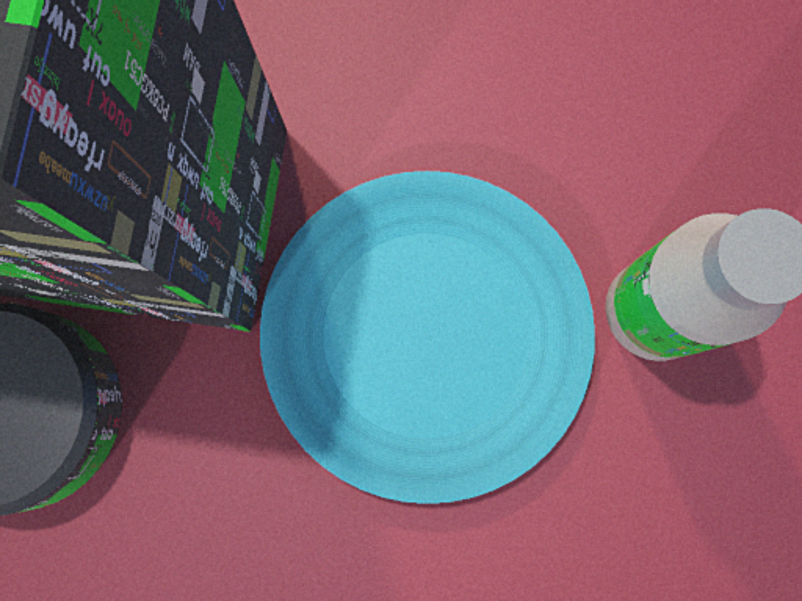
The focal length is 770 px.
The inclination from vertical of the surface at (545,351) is 70 degrees.
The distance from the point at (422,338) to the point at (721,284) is 14 centimetres.
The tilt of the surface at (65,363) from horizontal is 1 degree.
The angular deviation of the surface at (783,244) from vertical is 90 degrees.
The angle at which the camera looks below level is 80 degrees.
